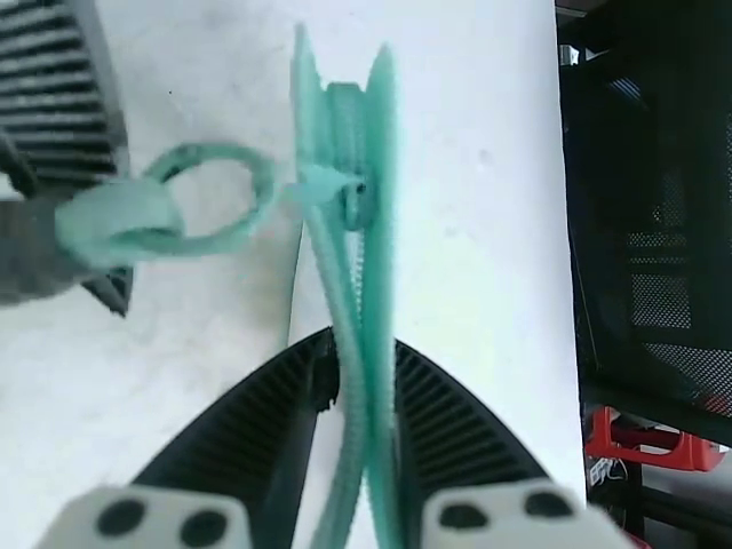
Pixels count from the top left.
> Which of the two, the surface at [549, 295] or the pouch near [378, 114], is further from the camera?
The surface at [549, 295] is deeper.
> The surface at [686, 101] further away than the surface at [402, 233]? True or false?
True
> What's the 3D distance the pouch near [378, 114] to the surface at [549, 295]? A rough figure will do.
It comes to 375mm.
> 380mm — is the surface at [82, 335] closer than that to the camera? True or false?
True
